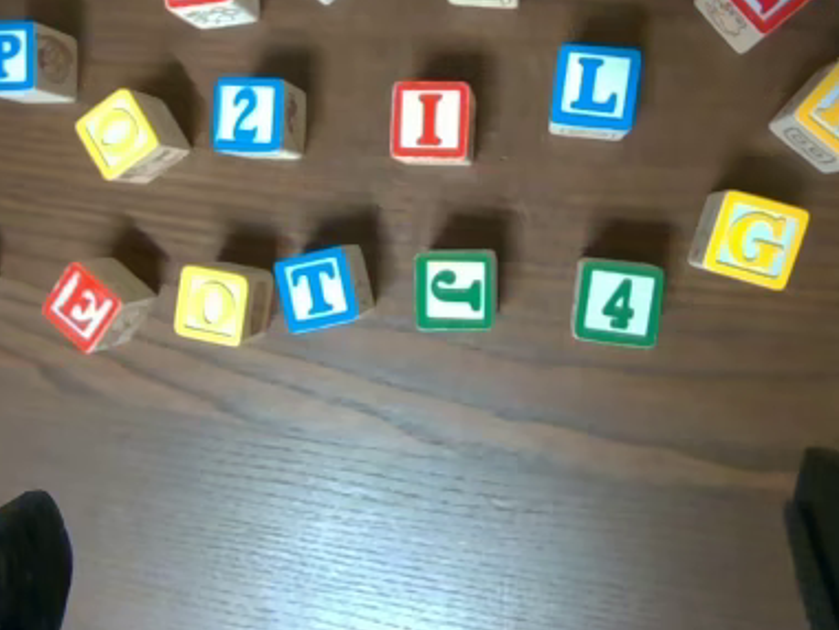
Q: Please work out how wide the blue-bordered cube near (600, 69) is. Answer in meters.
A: I'd put it at 0.030 m.
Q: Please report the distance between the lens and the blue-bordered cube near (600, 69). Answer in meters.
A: About 0.264 m.
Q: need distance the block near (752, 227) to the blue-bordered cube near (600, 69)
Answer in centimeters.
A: Around 8.0 cm.
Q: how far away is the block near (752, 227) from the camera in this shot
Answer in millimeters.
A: Close to 258 mm.
